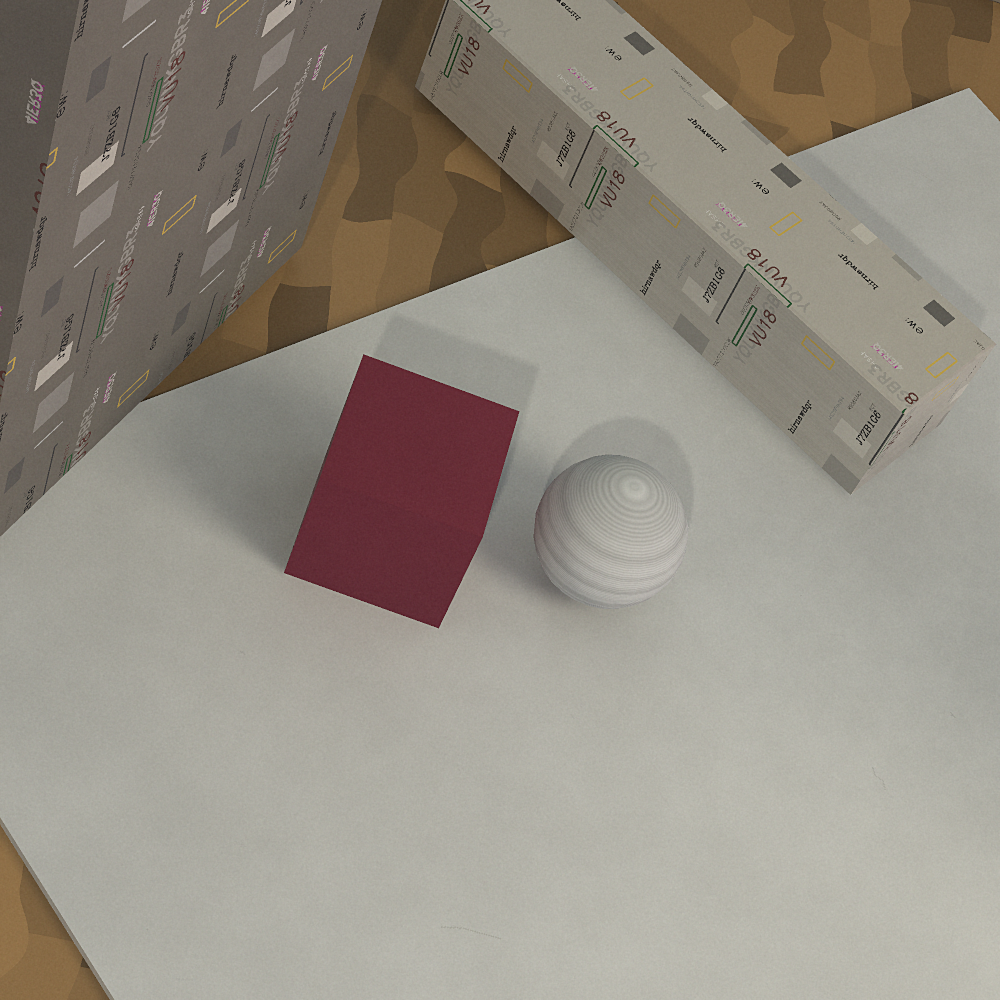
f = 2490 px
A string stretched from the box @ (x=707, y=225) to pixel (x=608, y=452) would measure three inches.
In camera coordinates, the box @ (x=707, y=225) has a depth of twenty-nine inches.
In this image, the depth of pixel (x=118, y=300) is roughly twenty-five inches.
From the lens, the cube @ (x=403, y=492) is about twenty-five inches away.
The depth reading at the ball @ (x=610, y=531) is twenty-six inches.
